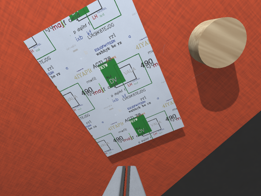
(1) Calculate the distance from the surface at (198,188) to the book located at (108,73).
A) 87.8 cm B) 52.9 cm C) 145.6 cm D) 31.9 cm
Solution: C)
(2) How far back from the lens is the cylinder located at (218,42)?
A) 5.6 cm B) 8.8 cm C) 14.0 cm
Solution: C)
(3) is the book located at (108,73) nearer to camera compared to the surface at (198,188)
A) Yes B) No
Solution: A)
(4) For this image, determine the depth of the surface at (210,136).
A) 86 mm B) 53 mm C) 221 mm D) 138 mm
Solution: C)
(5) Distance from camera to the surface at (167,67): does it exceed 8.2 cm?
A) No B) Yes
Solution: B)
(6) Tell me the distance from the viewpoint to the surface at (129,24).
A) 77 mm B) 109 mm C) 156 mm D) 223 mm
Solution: C)
